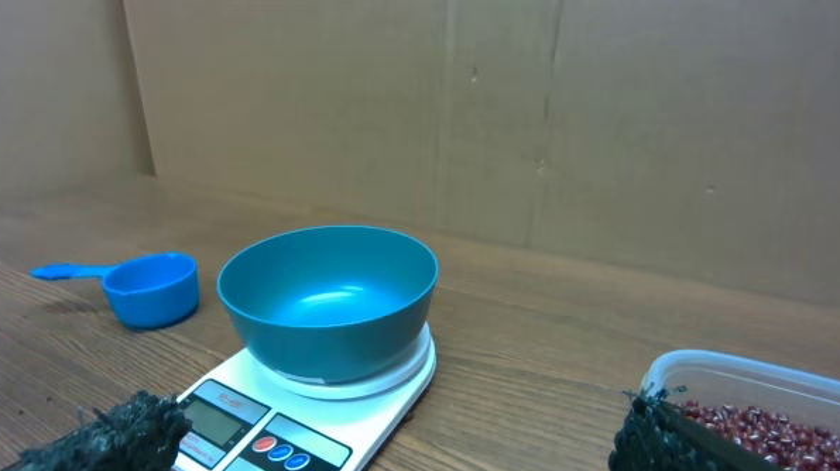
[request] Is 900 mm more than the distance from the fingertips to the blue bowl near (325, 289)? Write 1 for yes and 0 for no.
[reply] 1
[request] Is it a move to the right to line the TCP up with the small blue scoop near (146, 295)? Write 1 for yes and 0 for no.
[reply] 0
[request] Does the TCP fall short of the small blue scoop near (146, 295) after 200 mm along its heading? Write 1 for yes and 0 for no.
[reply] 1
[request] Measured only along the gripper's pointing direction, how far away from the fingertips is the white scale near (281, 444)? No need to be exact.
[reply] 0.15 m.
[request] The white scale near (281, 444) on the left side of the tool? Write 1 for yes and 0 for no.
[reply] 1
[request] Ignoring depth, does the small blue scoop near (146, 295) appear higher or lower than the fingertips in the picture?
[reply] Higher.
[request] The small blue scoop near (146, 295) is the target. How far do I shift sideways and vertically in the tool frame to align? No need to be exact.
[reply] Left 0.25 m and down 0.15 m.
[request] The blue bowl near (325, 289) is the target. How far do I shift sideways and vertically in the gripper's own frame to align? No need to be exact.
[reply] Left 0.08 m and down 0.14 m.
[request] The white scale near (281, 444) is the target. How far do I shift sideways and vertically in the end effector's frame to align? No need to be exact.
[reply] Left 0.08 m and down 0.17 m.
